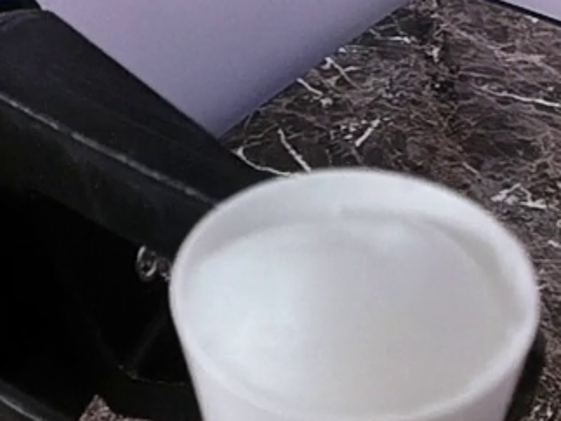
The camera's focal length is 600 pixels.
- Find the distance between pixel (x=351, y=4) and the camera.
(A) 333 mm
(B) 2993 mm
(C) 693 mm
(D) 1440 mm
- C
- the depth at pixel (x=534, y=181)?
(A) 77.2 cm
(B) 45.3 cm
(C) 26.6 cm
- B
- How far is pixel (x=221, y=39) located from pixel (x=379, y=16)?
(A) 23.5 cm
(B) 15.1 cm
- A
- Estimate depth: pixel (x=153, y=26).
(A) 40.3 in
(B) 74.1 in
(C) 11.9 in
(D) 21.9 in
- D
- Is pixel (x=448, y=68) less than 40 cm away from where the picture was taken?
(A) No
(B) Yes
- A
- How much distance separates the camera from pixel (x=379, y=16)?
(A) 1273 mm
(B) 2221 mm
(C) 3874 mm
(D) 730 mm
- D
